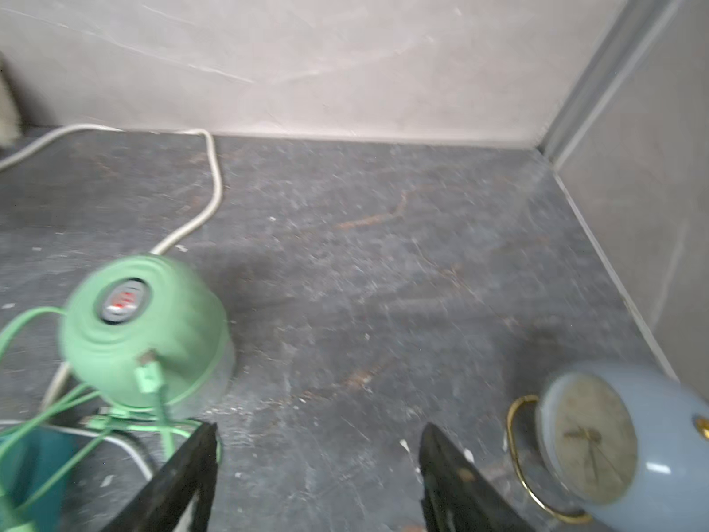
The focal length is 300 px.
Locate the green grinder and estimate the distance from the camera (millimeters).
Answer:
(141, 331), 149 millimeters

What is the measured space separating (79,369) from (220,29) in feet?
1.327

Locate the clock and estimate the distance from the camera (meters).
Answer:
[643,446], 0.172 meters

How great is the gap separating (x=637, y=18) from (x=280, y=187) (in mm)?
448

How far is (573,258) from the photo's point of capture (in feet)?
1.165

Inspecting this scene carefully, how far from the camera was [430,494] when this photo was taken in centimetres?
9.2

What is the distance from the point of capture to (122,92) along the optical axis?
0.413 m

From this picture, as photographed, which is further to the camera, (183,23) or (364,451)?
(183,23)

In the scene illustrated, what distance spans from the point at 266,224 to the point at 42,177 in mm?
324

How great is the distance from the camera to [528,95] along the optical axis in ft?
1.482

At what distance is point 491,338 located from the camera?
292 millimetres

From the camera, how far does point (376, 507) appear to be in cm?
21.0

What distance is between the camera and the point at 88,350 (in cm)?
13.9

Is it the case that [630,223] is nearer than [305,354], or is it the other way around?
[305,354]

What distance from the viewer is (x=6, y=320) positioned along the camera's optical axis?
0.818ft

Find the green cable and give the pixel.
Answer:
(162, 414)

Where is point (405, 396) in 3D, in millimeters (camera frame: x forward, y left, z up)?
(254, -40, -101)

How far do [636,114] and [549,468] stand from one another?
1.315 ft

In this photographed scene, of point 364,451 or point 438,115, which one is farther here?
point 438,115

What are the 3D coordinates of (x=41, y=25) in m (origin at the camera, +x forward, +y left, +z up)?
(0.347, 0.414, 0.298)
